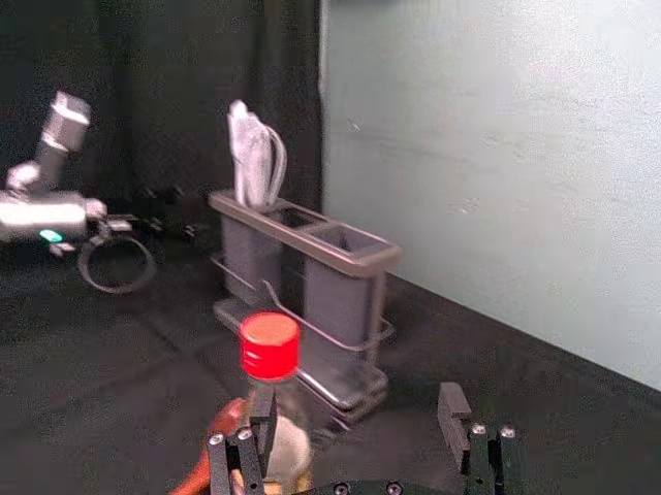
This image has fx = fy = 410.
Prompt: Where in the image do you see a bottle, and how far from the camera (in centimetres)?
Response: (270, 349), 18.9 cm

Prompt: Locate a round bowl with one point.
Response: Not in this picture.

